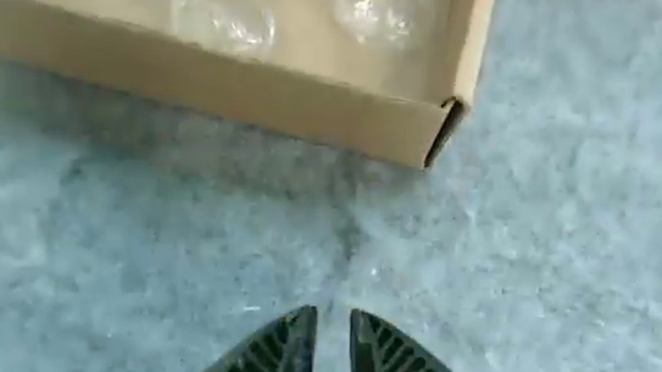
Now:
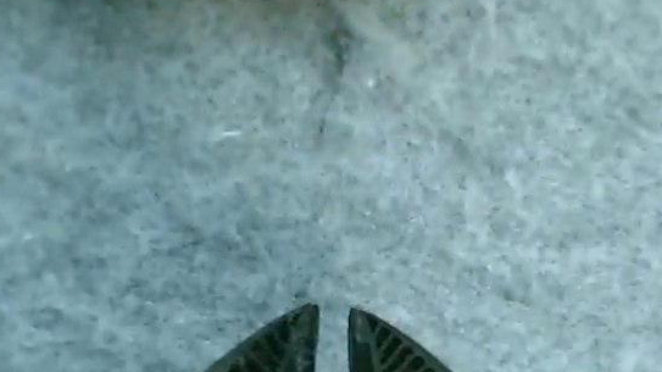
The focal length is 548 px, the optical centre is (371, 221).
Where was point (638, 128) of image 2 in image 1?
[597, 321]
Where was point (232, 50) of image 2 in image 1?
[259, 239]
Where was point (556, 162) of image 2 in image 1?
[529, 348]
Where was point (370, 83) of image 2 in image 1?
[373, 272]
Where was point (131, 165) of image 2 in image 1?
[161, 333]
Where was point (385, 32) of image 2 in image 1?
[387, 230]
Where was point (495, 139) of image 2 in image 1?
[477, 325]
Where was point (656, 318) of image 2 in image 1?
out of view
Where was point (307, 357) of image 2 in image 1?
on the gripper
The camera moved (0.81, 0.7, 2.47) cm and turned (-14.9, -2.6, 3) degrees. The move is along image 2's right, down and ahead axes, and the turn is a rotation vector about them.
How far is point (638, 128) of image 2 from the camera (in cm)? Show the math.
Match in image 1: (597, 321)
Lens distortion: small
With the camera's turn undone = (597, 321) rotated by (14.9, 2.6, -3) degrees = (625, 165)
Disparity in y = 165 - 128 = 37 px
Pixels from centre = 165 - 221 = -56 px
Depth = (focal length · move down - pixels from centre · move ahead) / disparity = (548 · 0.7 - (-56) · 2.47) / 37 = (383.6 - (-138.32)) / 37 = 521.92 / 37 = 14.1 cm
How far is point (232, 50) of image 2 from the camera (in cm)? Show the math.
Match in image 1: (259, 239)
Lens distortion: small
With the camera's turn undone = (259, 239) rotated by (14.9, 2.6, -3) degrees = (280, 100)
Disparity in y = 100 - 50 = 50 px
Pixels from centre = 100 - 221 = -121 px
Depth = (focal length · move down - pixels from centre · move ahead) / disparity = (548 · 0.7 - (-121) · 2.47) / 50 = (383.6 - (-298.87)) / 50 = 682.47 / 50 = 13.6 cm
